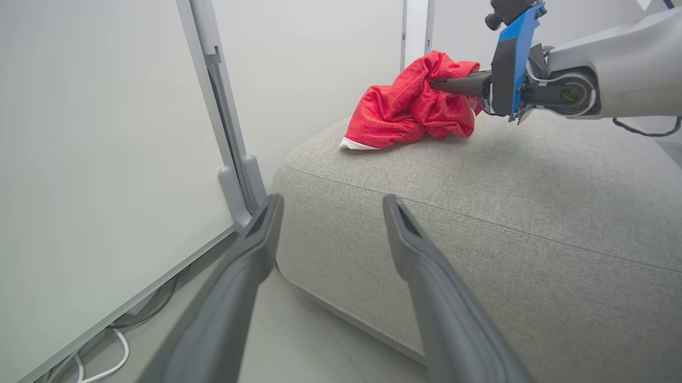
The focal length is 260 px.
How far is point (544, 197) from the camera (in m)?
0.250
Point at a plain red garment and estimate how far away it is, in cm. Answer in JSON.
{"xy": [403, 110], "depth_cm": 35.8}
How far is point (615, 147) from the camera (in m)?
0.307
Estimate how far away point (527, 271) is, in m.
0.231
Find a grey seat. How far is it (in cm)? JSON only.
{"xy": [543, 198], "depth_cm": 25.0}
